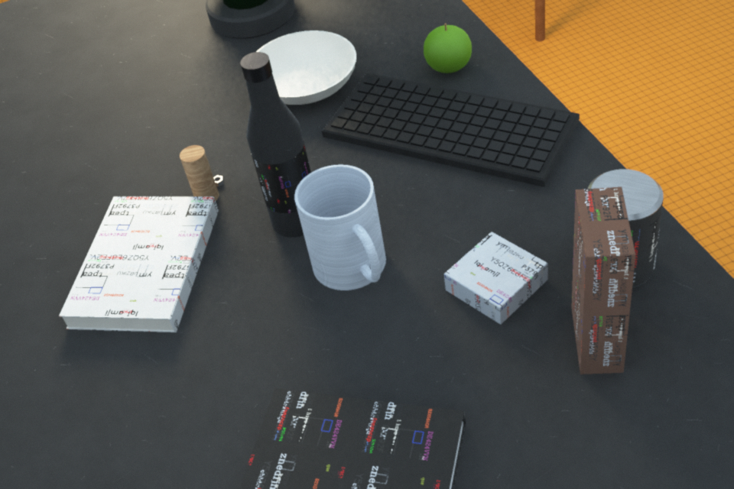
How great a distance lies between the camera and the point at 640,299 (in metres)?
0.990

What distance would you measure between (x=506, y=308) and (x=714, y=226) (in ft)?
4.377

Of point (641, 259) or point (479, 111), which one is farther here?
point (479, 111)

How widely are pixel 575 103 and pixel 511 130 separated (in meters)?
1.404

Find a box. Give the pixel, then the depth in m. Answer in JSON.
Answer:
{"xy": [602, 279], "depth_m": 0.833}

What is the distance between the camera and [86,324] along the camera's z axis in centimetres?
105.9

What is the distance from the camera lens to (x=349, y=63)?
51.74 inches

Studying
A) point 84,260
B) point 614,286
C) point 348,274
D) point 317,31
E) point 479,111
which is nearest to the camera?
point 614,286

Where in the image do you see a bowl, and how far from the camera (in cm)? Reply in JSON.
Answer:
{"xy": [310, 65], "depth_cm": 135.2}

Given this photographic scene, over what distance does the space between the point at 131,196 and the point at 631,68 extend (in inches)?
70.15

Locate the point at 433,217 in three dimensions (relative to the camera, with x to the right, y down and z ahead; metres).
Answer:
(0.078, -0.032, 1.114)

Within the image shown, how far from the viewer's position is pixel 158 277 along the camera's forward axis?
3.517ft

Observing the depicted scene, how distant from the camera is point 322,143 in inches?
48.63

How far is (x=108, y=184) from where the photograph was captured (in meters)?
1.235

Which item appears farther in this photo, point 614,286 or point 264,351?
point 264,351

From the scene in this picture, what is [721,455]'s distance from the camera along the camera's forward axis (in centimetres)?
85.6

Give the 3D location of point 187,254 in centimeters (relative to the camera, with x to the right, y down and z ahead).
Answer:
(-20.6, 1.2, 109.1)

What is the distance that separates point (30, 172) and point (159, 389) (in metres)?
0.442

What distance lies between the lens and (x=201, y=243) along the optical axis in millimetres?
1115
